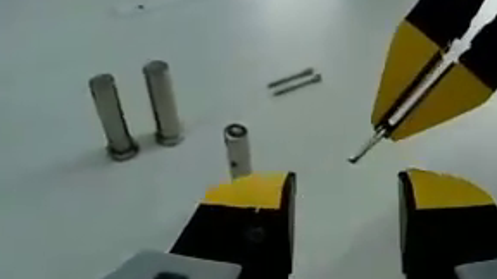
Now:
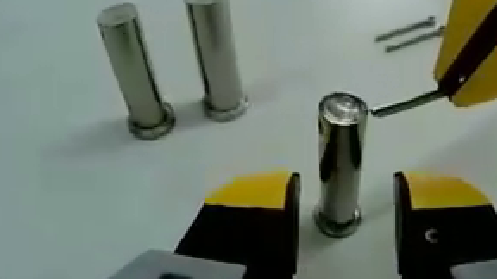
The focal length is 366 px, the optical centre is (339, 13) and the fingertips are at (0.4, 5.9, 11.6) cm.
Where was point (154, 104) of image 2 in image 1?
[125, 136]
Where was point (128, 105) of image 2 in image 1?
[107, 137]
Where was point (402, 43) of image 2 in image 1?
[288, 89]
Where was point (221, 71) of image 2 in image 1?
[167, 113]
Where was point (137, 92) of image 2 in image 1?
[114, 129]
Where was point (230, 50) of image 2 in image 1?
[171, 100]
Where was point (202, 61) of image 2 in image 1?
[155, 107]
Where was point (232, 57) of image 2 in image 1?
[173, 104]
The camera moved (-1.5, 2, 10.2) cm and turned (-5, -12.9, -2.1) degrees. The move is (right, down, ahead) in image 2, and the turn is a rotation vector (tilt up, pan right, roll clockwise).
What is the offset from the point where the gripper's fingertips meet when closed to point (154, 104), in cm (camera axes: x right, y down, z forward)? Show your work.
Same point in image 1: (125, 136)
Lens distortion: too large to triangulate
Estimated depth: about 15.5 cm
Right of the camera: about -8.9 cm
Down from the camera: about 4.3 cm
Offset = (right, down, depth) - fingertips = (-8.9, 4.3, 15.5) - (0.4, 5.9, 11.6) = (-9.3, -1.6, 3.9) cm
If I closed now, would that point be between the fingertips? no
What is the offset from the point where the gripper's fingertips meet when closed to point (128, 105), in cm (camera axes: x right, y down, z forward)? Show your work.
Same point in image 1: (107, 137)
Lens distortion: too large to triangulate
Estimated depth: about 15.0 cm
Right of the camera: about -10.1 cm
Down from the camera: about 4.4 cm
Offset = (right, down, depth) - fingertips = (-10.1, 4.4, 15.0) - (0.4, 5.9, 11.6) = (-10.5, -1.5, 3.4) cm
If I closed now, would that point be between the fingertips? no
